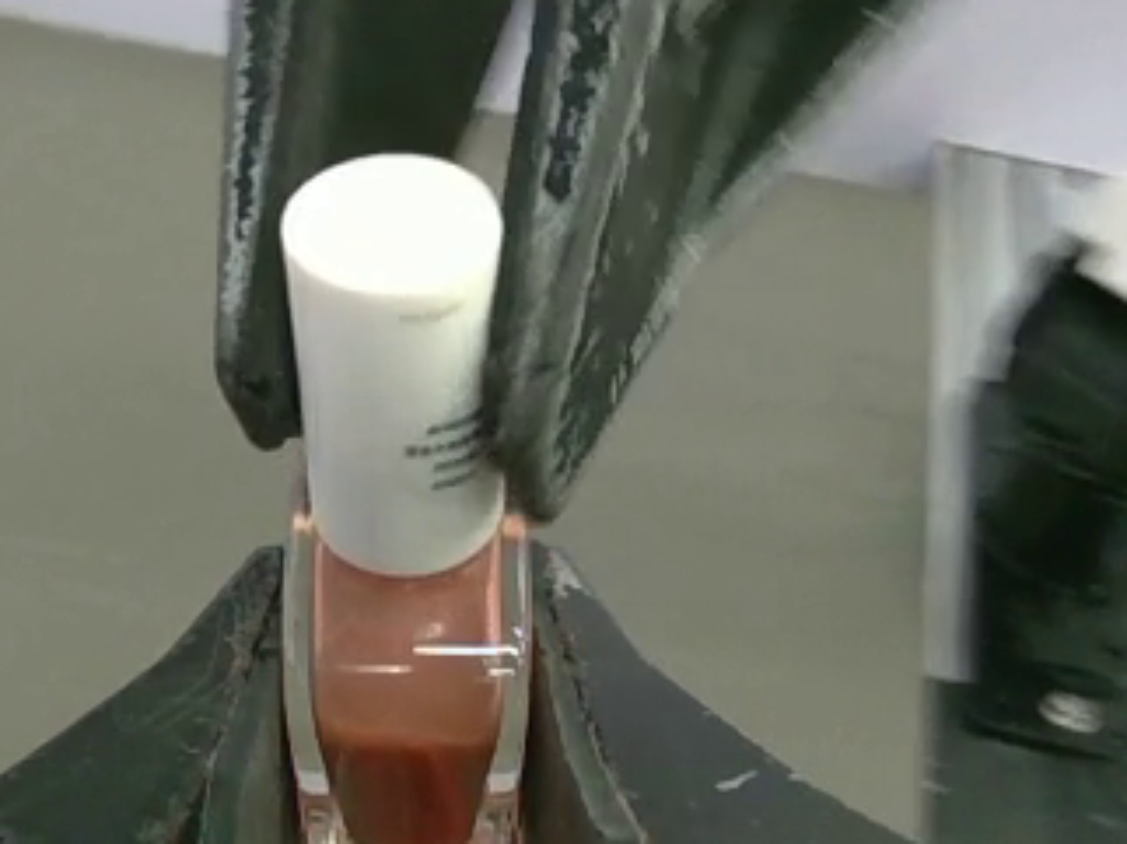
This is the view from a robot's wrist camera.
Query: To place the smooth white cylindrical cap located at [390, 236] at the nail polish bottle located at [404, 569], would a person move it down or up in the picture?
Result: Down.
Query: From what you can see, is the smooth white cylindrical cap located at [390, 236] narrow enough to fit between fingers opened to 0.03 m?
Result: Yes.
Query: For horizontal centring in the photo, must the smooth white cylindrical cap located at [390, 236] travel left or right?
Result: Right.
